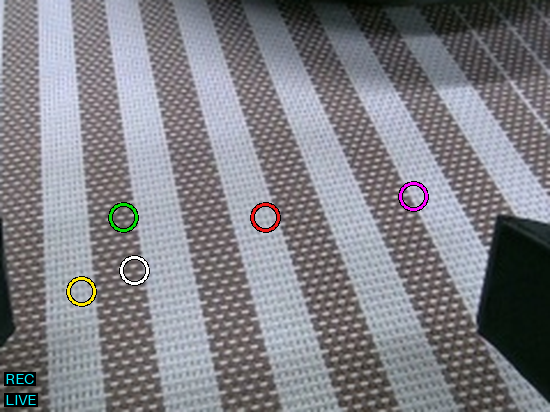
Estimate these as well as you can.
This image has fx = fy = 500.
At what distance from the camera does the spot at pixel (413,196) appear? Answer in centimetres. 13.1 cm.
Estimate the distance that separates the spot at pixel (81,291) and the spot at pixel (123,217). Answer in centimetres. 2.1 cm.
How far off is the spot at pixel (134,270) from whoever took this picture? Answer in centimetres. 11.1 cm.
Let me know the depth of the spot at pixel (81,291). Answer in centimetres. 10.7 cm.
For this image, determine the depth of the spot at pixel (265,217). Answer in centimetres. 12.3 cm.
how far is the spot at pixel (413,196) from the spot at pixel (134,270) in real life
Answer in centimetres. 7.1 cm.
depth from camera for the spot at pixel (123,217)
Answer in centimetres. 11.9 cm.
